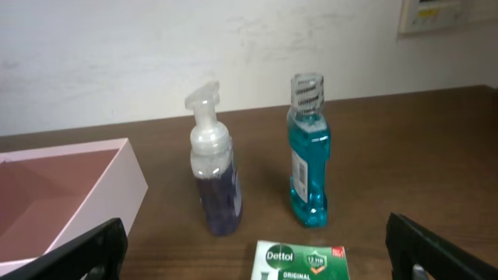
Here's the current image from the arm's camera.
Claim one: the pale pump bottle seen at (x=212, y=154) sits left of the blue mouthwash bottle seen at (x=308, y=128). Claim two: the pale pump bottle seen at (x=212, y=154) sits right of the blue mouthwash bottle seen at (x=308, y=128). Which claim is true, the second claim or the first claim?
The first claim

Would the left-right distance between the blue mouthwash bottle seen at (x=308, y=128) and the pale pump bottle seen at (x=212, y=154) start shrinking if the blue mouthwash bottle seen at (x=308, y=128) rolled toward the right of the picture?
No

